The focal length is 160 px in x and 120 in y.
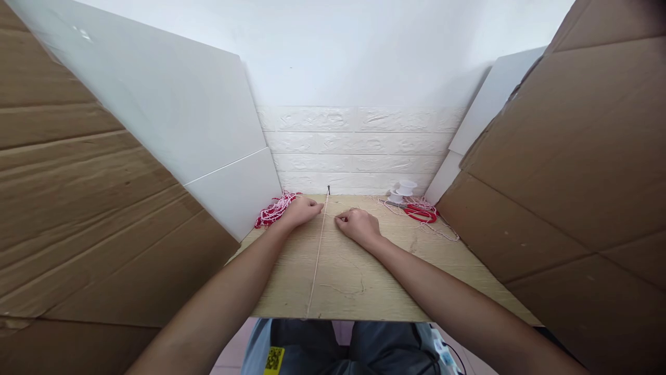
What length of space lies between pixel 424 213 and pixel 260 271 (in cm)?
44.0

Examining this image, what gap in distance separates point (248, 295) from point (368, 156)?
45.9cm

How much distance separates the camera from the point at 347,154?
0.461 m

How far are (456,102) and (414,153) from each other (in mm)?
162

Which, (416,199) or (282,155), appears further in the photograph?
(416,199)

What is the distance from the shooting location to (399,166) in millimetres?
487

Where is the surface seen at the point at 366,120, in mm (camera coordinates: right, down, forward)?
(71, -213, 395)

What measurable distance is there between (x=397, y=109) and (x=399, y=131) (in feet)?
0.217

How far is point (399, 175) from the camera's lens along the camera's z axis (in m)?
0.517

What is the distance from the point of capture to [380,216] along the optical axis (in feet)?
1.546

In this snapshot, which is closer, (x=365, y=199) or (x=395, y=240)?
(x=395, y=240)

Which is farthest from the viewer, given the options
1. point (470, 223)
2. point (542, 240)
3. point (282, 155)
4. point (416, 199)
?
point (416, 199)

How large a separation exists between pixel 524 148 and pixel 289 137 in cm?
46.5

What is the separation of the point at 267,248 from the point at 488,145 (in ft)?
1.629

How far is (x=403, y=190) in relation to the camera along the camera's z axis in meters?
0.512

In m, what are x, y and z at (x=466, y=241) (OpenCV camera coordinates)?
(0.301, 0.167, 0.380)

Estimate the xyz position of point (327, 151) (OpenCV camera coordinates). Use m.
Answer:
(-0.025, -0.134, 0.456)

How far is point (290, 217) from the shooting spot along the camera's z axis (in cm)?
36.0

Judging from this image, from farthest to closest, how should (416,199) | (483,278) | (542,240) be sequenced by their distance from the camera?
(416,199) > (483,278) > (542,240)

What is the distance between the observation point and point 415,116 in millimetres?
386

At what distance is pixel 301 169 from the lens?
505 mm

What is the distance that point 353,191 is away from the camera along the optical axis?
563 mm

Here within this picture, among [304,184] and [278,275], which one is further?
[304,184]
